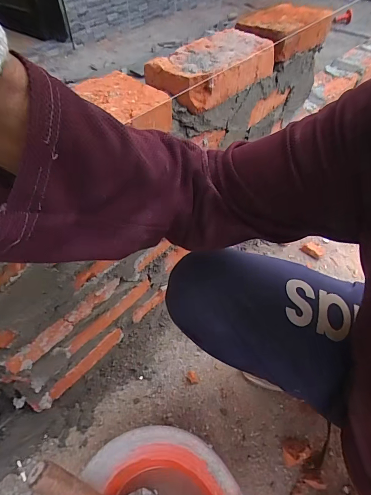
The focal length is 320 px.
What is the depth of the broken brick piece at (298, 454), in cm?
56.3
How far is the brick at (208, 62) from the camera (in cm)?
47.3
